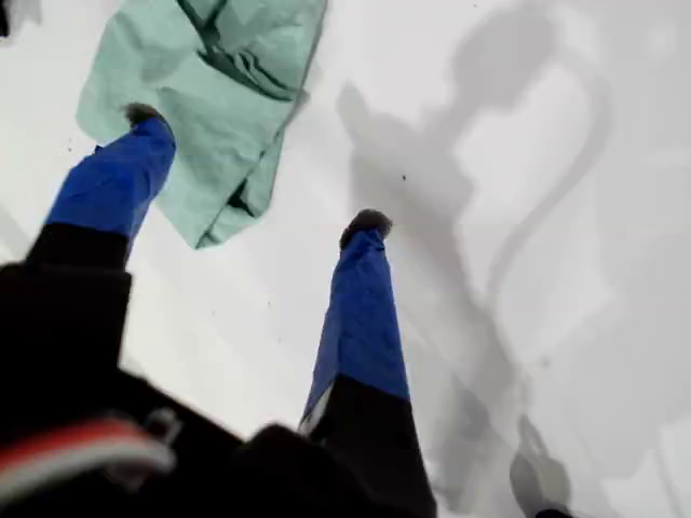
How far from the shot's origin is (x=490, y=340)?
311 mm

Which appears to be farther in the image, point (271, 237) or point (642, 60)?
point (271, 237)

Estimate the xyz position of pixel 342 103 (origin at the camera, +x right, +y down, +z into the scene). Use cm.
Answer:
(0.0, -9.2, 31.1)

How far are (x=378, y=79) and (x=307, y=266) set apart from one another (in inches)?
5.40

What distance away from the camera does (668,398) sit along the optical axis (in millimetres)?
272

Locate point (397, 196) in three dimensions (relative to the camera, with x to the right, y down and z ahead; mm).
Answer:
(33, -37, 315)

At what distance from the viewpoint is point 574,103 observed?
10.27 inches

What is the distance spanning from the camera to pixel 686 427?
0.887 ft

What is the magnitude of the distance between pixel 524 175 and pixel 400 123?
7.4cm

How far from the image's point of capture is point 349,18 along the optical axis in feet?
0.96

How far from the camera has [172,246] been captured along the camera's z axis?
1.352 ft

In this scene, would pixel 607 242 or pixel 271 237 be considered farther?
pixel 271 237

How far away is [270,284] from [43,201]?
218 mm

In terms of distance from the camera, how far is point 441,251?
1.032 feet

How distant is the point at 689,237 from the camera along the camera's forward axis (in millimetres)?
258

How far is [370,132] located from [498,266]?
10.7 cm

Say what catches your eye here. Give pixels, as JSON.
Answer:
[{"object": "pale green shirt", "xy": [205, 97]}]
